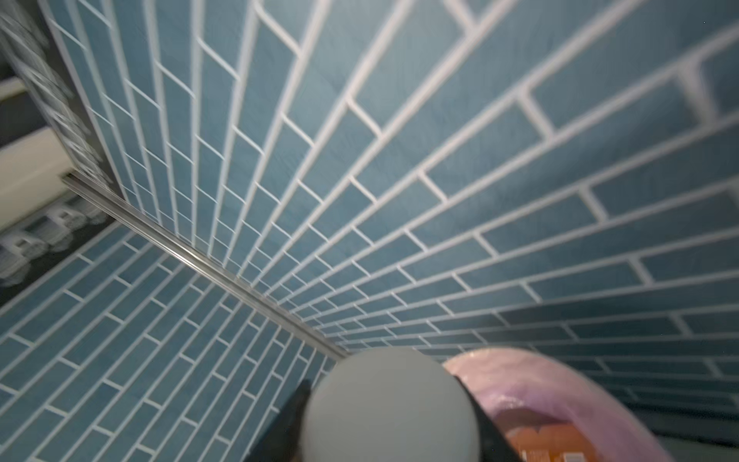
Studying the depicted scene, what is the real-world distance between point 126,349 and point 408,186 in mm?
676

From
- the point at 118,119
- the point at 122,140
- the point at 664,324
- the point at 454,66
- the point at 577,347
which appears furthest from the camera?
the point at 122,140

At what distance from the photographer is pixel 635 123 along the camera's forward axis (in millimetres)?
155

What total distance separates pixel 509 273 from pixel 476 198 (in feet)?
0.336

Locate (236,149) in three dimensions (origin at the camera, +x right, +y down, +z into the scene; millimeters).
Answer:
(-170, -105, 316)

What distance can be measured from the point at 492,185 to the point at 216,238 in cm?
54.5

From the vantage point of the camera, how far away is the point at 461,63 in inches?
6.58

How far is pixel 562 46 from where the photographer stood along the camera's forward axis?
5.66 inches

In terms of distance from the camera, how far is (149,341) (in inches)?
22.25

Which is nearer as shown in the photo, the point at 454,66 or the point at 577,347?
the point at 454,66

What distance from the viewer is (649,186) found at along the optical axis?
17.5 cm

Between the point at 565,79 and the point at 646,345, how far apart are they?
0.973ft

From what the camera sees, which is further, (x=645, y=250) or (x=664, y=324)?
(x=664, y=324)

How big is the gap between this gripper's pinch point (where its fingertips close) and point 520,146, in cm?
18.3

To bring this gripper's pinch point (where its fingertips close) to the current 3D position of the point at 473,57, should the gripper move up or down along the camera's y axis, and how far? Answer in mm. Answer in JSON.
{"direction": "up", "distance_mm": 158}

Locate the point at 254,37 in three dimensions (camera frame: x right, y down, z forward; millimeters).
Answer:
(-96, -152, 206)

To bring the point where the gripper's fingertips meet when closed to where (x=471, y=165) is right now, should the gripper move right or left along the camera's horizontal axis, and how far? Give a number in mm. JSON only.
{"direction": "right", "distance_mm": 79}

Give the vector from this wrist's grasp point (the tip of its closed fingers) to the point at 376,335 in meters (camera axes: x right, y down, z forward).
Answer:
(0.003, 0.146, 0.492)

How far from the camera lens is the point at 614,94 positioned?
14.9 cm

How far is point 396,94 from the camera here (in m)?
0.196

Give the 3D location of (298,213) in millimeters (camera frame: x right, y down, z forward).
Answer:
(-107, -37, 362)

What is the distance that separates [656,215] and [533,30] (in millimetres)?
151

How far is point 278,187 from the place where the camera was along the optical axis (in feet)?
1.106

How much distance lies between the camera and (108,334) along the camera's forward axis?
0.534m

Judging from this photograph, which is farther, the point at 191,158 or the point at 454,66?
the point at 191,158

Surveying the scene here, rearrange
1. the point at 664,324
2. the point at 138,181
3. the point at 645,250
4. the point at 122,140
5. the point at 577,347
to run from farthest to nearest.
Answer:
the point at 138,181 > the point at 122,140 > the point at 577,347 > the point at 664,324 > the point at 645,250

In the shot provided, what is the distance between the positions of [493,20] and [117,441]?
0.815 metres
